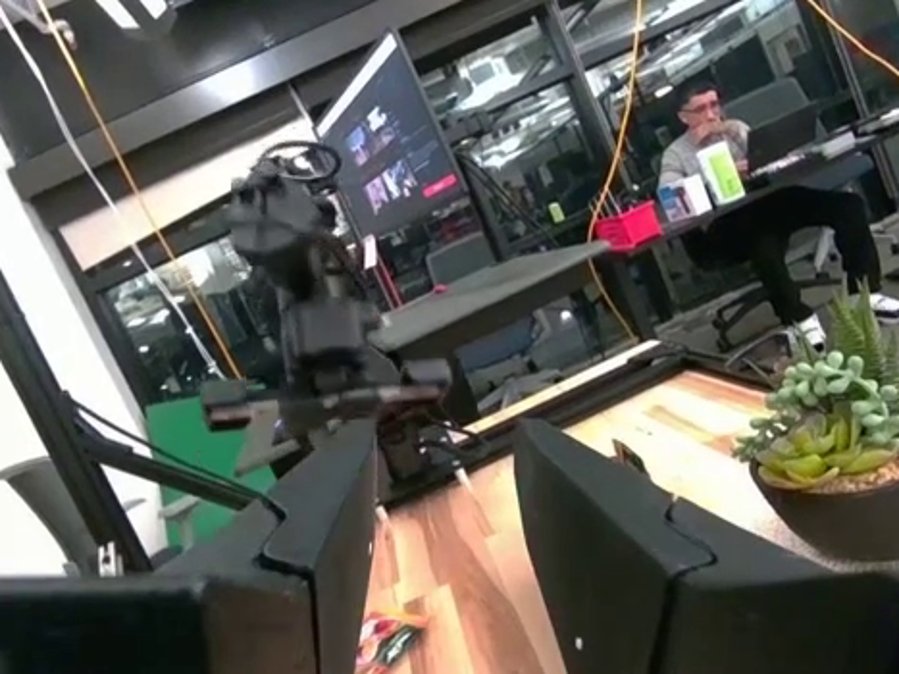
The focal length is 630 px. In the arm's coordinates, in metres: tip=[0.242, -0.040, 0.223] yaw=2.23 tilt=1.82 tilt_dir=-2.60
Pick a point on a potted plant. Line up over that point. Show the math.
Potted plant: pixel (853, 459)
Spot straight below the gripper: below the picture
Offset right in the picture ~ 0.183 m
Offset up in the picture ~ 0.216 m
Picture right, in the arm's axes = (cos(yaw), sin(yaw)) = (cos(2.23), sin(2.23)) = (-0.612, 0.790)
Picture up, in the arm's axes = (-sin(yaw), cos(yaw)) = (-0.790, -0.612)
Move = offset right * picture right + offset up * picture up = 0.183 * (-0.612, 0.790) + 0.216 * (-0.790, -0.612) = (-0.283, 0.012) m
New position = tip + move = (0.242, -0.040) + (-0.283, 0.012) = (-0.041, -0.028) m
Length of the move = sqrt((-0.283)**2 + 0.012**2) = 0.283 m
Lined up already (within 0.02 m)? 0.283 >= 0.02, so no
